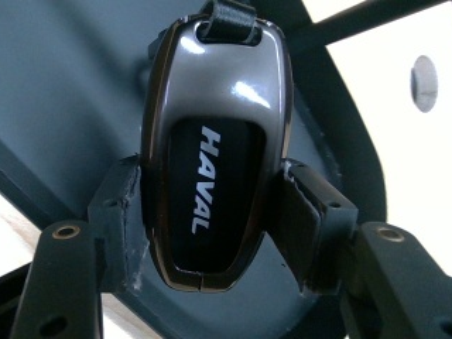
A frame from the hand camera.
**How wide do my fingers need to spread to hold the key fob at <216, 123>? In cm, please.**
3.5 centimetres

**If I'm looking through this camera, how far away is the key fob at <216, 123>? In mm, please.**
74 millimetres

